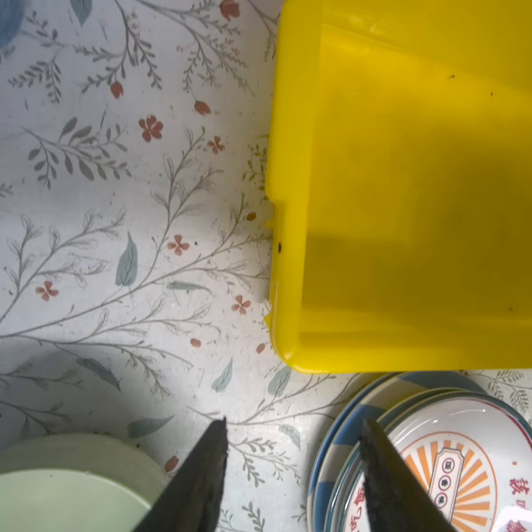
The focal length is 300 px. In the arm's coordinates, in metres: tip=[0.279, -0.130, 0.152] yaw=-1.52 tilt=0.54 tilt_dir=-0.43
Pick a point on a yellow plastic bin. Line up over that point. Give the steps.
Yellow plastic bin: pixel (493, 163)
Spot straight below the gripper: (239, 337)
Offset right in the picture ≈ 0.239 m
Offset up in the picture ≈ 0.143 m
Picture right, in the arm's axes = (cos(yaw), sin(yaw)) = (cos(-1.52), sin(-1.52)) = (0.051, -0.999)
Picture up, in the arm's axes = (-sin(yaw), cos(yaw)) = (0.999, 0.051)
Move = offset right × picture right + offset up × picture up = 0.239 × (0.051, -0.999) + 0.143 × (0.999, 0.051) = (0.155, -0.231) m
Goal = tip + move = (0.279, -0.130) + (0.155, -0.231) = (0.434, -0.361) m
Distance to move = √(0.155² + (-0.231)²) = 0.278 m
Lined up already (within 0.02 m)? 0.278 ≥ 0.02, so no
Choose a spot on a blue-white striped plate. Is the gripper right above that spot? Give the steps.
Blue-white striped plate: pixel (404, 385)
Spot straight below the gripper: (239, 337)
Offset right in the picture ≈ 0.135 m
Offset up in the picture ≈ -0.041 m
Picture right, in the arm's axes = (cos(yaw), sin(yaw)) = (cos(-1.52), sin(-1.52)) = (0.051, -0.999)
Picture up, in the arm's axes = (-sin(yaw), cos(yaw)) = (0.999, 0.051)
Move = offset right × picture right + offset up × picture up = 0.135 × (0.051, -0.999) + (-0.041) × (0.999, 0.051) = (-0.034, -0.137) m
Goal = tip + move = (0.279, -0.130) + (-0.034, -0.137) = (0.245, -0.267) m
Distance to move = √((-0.034)² + (-0.137)²) = 0.141 m
Lined up (within 0.02 m)? 0.141 ≥ 0.02, so no
